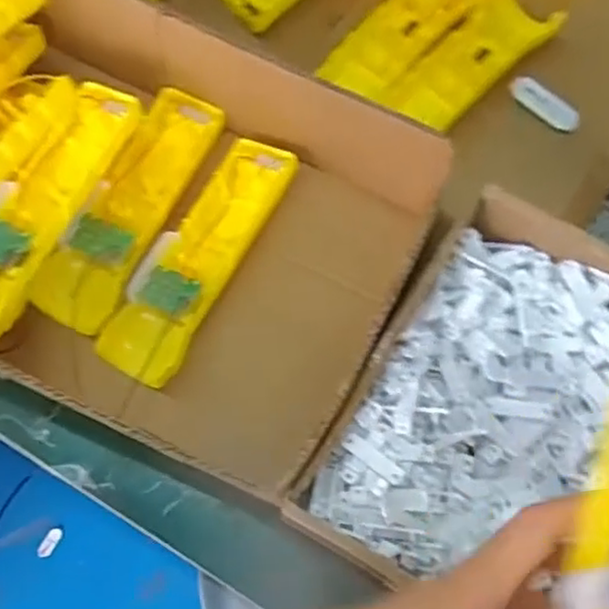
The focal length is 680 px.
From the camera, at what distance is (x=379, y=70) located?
1.622 feet

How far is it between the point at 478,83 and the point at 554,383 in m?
0.218

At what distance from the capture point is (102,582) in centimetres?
109.6

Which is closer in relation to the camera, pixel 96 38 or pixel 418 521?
pixel 418 521

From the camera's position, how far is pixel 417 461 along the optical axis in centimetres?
35.4

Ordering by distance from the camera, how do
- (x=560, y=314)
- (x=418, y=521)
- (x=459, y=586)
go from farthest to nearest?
(x=560, y=314)
(x=418, y=521)
(x=459, y=586)

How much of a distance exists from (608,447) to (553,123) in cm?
29.0

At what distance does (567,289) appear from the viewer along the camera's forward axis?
38.7 centimetres

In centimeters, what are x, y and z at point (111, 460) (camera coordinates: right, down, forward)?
(-12.0, 9.9, 40.7)

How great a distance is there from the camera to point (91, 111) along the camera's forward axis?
43.0 cm

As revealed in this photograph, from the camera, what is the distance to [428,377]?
38.4cm

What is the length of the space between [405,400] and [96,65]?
311 millimetres

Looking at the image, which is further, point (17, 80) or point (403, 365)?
point (17, 80)

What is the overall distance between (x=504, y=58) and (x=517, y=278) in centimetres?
17.3

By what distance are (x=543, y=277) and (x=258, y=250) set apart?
0.167m

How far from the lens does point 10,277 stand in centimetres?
39.2

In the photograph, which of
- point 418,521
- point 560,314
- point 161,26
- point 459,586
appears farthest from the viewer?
point 161,26

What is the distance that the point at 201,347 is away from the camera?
41.7cm

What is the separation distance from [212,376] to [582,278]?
8.65 inches

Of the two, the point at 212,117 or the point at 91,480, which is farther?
the point at 212,117

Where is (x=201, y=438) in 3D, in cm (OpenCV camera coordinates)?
(-6.3, 8.6, 41.0)

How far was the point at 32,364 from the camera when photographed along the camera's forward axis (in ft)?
1.368

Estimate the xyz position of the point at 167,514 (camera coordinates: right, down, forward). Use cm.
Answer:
(-8.6, 13.3, 40.4)
